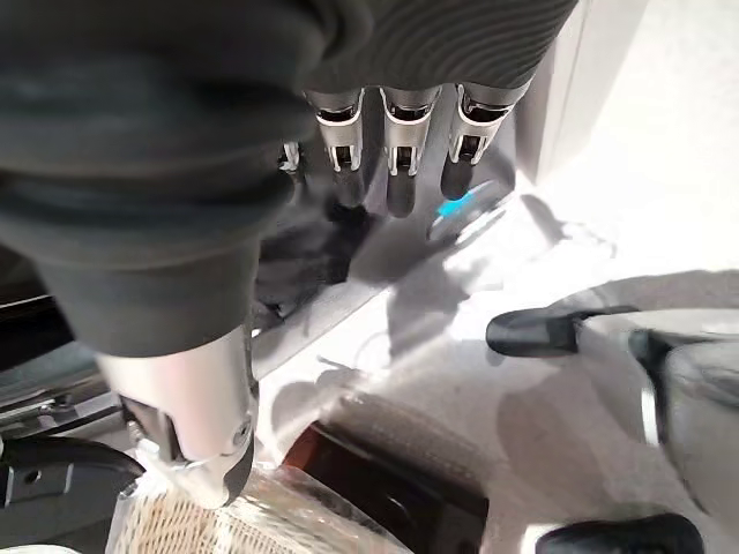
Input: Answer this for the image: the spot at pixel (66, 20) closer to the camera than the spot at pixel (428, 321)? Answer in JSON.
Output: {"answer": true}
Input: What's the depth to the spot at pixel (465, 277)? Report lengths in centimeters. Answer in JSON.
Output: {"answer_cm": 58.8}
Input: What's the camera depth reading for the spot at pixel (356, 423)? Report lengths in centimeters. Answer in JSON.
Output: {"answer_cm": 67.1}
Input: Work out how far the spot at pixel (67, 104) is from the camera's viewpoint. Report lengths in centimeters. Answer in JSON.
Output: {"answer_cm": 4.2}
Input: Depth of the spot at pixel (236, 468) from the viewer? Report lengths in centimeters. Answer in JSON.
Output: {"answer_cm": 9.5}
